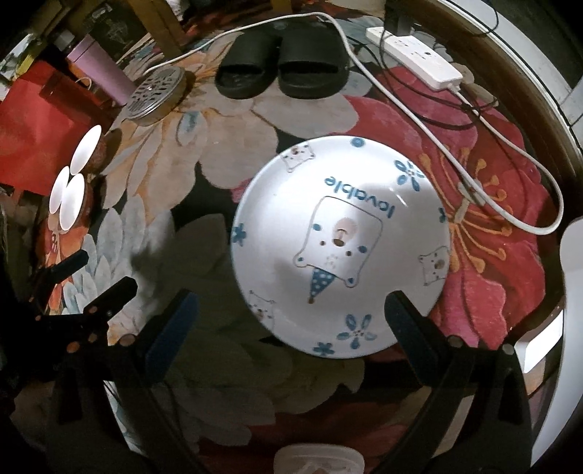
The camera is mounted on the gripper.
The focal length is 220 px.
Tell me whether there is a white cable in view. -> Yes, there is.
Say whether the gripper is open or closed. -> Open.
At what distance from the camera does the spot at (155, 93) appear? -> 289 millimetres
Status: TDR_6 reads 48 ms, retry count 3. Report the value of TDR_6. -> 48 ms
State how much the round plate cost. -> Can't tell from the photo.
